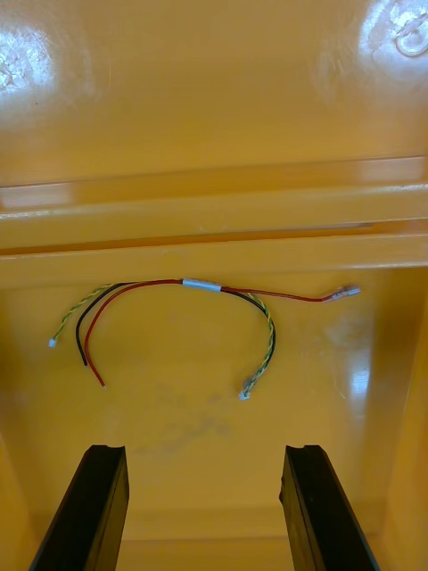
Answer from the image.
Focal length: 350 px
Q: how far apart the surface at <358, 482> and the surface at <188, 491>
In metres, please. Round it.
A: 0.14 m
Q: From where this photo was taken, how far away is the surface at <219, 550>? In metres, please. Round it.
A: 0.30 m
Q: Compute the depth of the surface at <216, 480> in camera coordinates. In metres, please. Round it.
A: 0.28 m
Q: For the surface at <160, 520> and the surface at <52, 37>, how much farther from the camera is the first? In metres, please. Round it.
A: 0.13 m
